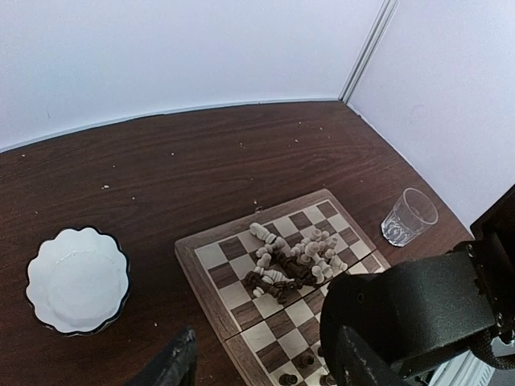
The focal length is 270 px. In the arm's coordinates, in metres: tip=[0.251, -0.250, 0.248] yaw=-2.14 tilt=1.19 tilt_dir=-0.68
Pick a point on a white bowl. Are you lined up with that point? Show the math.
White bowl: pixel (77, 289)
Where the gripper would land if it went straight down: (213, 383)
Error right in the image ≈ -0.184 m
Error up in the image ≈ 0.078 m
Image right, in the arm's axes = (cos(yaw), sin(yaw)) = (cos(-2.14), sin(-2.14)) = (-0.539, -0.842)
Image up, in the arm's axes = (-sin(yaw), cos(yaw)) = (0.842, -0.539)
Move = error right × image right + error up × image up = -0.184 × (-0.539, -0.842) + 0.078 × (0.842, -0.539) = (0.165, 0.113) m
New position = tip + move = (0.251, -0.250) + (0.165, 0.113) = (0.416, -0.137) m
Length of the move = √(0.165² + 0.113²) = 0.200 m
Lined up (within 0.02 m)? 0.200 ≥ 0.02, so no
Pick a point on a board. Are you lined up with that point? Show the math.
Board: pixel (217, 256)
Where the gripper would land if it went straight down: (213, 383)
Error right in the image ≈ -0.011 m
Error up in the image ≈ 0.158 m
Image right, in the arm's axes = (cos(yaw), sin(yaw)) = (cos(-2.14), sin(-2.14)) = (-0.539, -0.842)
Image up, in the arm's axes = (-sin(yaw), cos(yaw)) = (0.842, -0.539)
Move = error right × image right + error up × image up = -0.011 × (-0.539, -0.842) + 0.158 × (0.842, -0.539) = (0.139, -0.076) m
New position = tip + move = (0.251, -0.250) + (0.139, -0.076) = (0.390, -0.326) m
Length of the move = √(0.139² + (-0.076)²) = 0.158 m
Lined up (within 0.02 m)? 0.158 ≥ 0.02, so no
